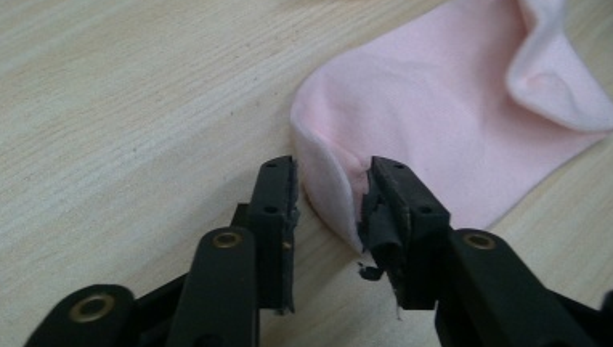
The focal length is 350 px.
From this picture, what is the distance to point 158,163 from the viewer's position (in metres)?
0.11

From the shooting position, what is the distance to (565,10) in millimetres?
157

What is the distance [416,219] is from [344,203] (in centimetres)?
2.7

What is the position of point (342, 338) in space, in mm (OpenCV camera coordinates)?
(11, 50, 106)

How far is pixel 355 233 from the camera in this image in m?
0.10

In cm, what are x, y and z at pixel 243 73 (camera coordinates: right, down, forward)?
(-2.3, -3.7, 12.7)

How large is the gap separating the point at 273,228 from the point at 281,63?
3.08 inches

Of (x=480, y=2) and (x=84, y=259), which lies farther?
(x=480, y=2)

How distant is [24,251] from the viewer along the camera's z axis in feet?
0.33

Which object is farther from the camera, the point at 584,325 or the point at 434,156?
the point at 434,156

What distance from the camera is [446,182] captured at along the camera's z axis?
11.5 centimetres

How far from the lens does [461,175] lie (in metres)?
0.12

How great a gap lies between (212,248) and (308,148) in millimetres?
44

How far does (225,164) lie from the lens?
0.382 feet

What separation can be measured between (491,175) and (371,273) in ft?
0.20

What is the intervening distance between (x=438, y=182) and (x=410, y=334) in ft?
0.16

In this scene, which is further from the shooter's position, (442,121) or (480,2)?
(480,2)

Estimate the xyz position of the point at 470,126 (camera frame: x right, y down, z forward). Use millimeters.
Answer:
(62, -18, 131)

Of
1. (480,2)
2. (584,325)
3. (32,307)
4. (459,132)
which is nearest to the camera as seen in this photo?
(584,325)

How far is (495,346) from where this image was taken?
0.05m

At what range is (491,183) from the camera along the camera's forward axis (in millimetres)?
127

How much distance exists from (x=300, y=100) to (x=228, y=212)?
0.05 metres

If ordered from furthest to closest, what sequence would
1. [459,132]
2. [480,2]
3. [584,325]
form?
[480,2], [459,132], [584,325]
